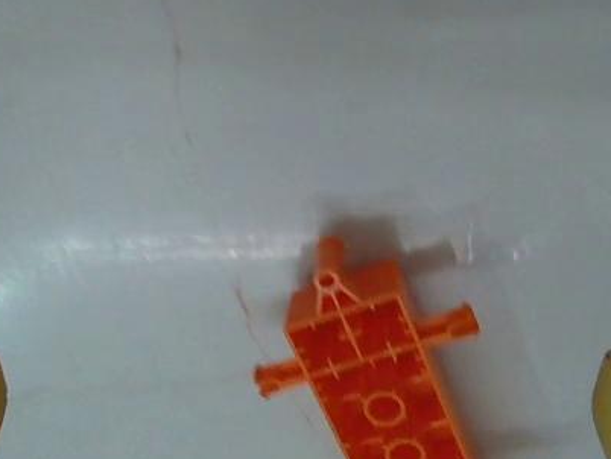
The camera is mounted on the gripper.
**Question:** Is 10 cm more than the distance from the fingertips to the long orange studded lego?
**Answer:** yes

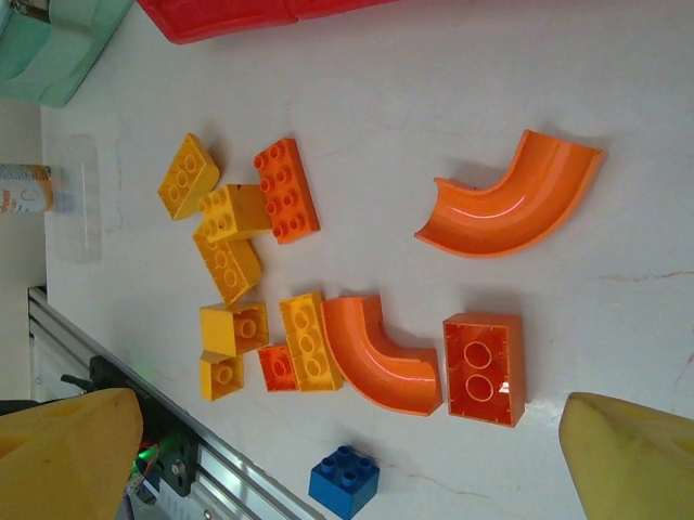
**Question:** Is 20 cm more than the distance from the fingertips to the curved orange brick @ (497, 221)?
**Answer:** yes

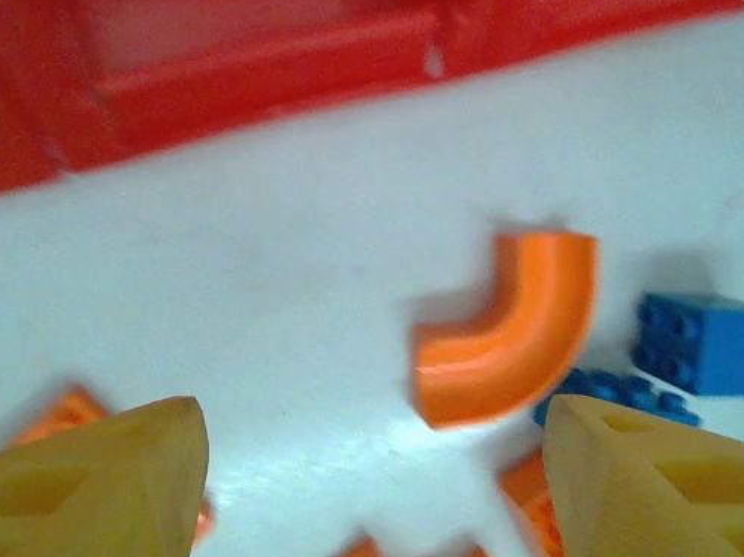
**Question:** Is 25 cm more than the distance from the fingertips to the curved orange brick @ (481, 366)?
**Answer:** yes

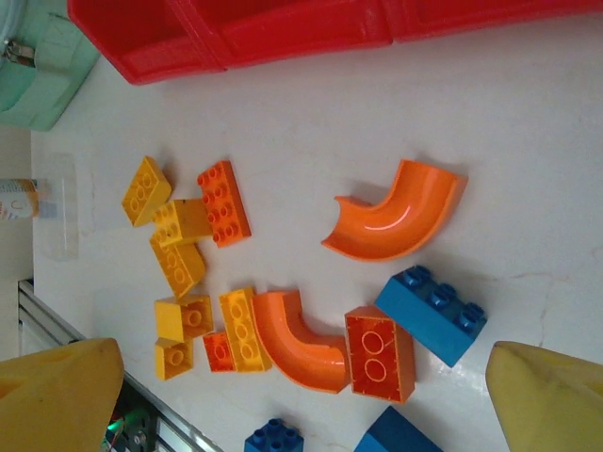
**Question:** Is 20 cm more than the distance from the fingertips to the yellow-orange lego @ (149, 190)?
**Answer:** no

